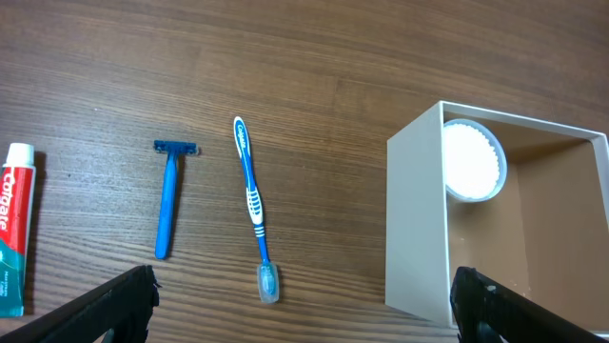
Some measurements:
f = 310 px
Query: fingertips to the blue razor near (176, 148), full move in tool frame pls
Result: In gripper coordinates, the offset from the fingertips to the blue razor near (176, 148) is 12.6 centimetres to the left, 3.9 centimetres down and 21.1 centimetres forward.
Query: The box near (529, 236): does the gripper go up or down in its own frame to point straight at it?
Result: In gripper coordinates, pointing straight at the box near (529, 236) requires the gripper to move down.
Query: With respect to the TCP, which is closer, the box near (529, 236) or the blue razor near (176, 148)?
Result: The blue razor.
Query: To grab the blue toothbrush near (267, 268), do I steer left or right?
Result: Easy: left.
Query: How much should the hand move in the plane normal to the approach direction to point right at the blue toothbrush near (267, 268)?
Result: Go 3.4 centimetres to the left and 13.3 centimetres down.
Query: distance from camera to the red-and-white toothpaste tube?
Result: About 26.2 centimetres from the camera.
